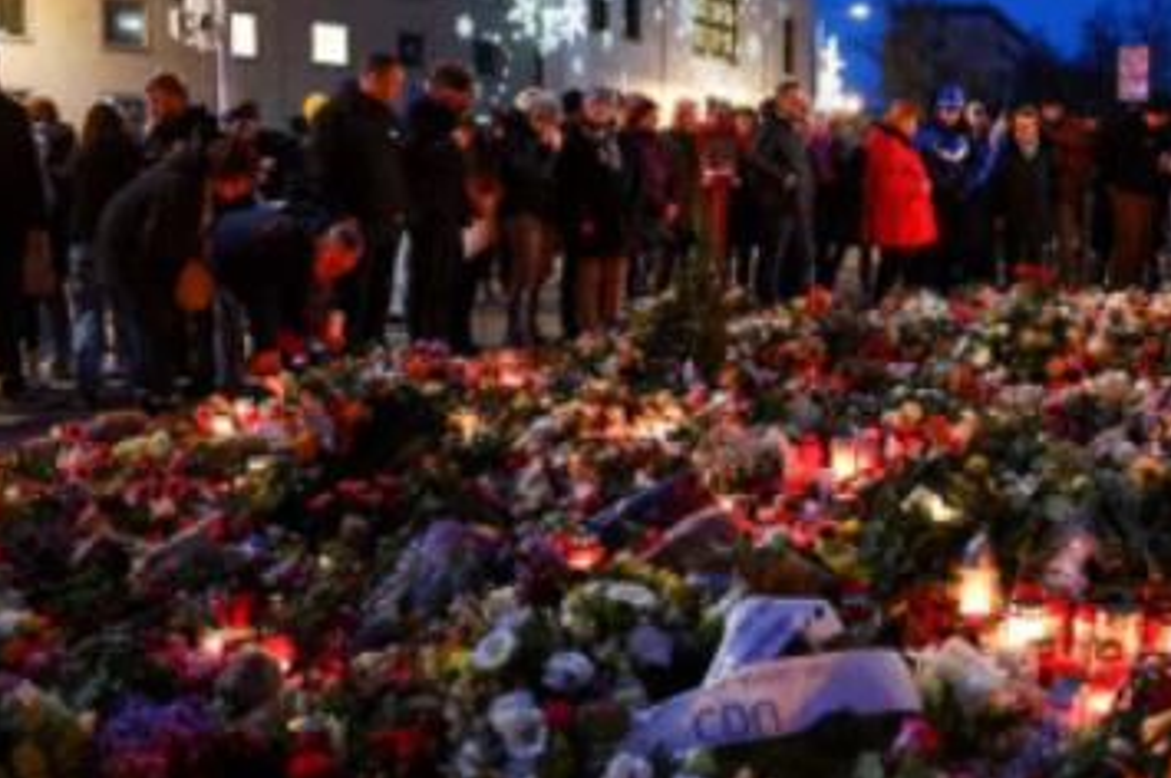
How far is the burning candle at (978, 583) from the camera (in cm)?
391.8
